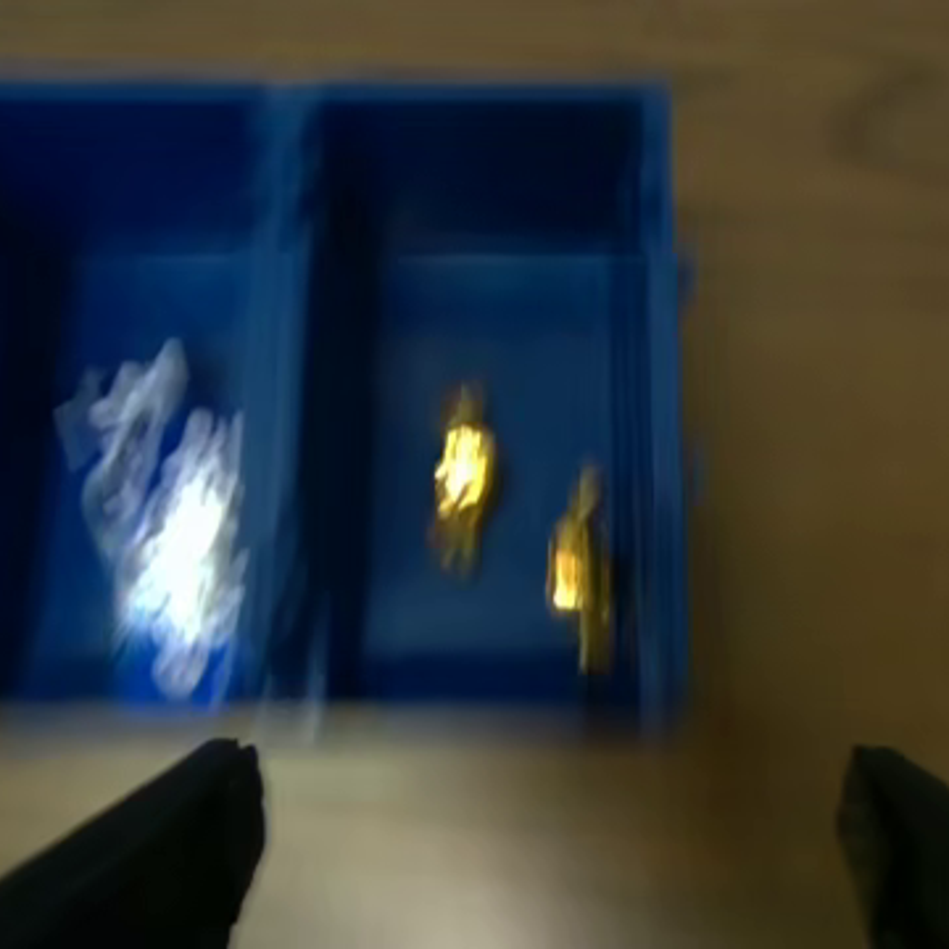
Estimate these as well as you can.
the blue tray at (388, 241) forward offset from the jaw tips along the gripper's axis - 0.22 metres
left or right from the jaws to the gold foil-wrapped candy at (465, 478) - left
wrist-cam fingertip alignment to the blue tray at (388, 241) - 0.06 metres to the left; 0.01 metres up
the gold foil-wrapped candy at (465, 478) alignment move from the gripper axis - 0.04 metres to the left; 0.06 metres down
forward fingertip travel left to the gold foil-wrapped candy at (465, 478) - 0.17 metres
